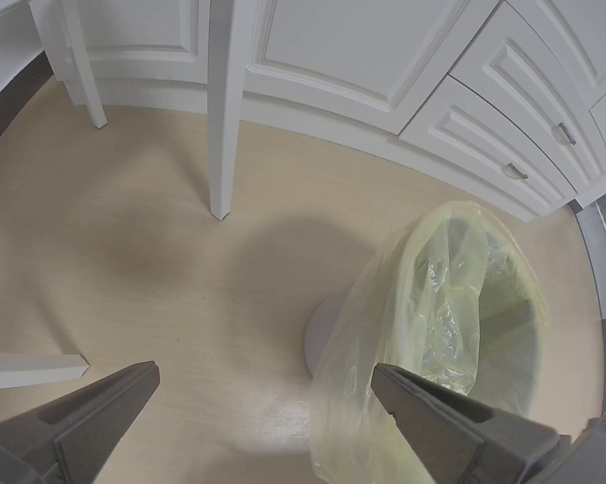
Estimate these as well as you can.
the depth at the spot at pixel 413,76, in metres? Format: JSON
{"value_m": 0.385}

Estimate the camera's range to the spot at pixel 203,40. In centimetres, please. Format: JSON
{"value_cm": 31.6}

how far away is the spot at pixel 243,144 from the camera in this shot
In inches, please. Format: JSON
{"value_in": 18.7}

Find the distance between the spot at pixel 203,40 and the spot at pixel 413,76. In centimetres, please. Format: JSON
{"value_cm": 38.5}

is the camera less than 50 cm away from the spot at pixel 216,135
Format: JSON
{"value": true}

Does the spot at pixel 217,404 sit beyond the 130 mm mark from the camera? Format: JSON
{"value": true}

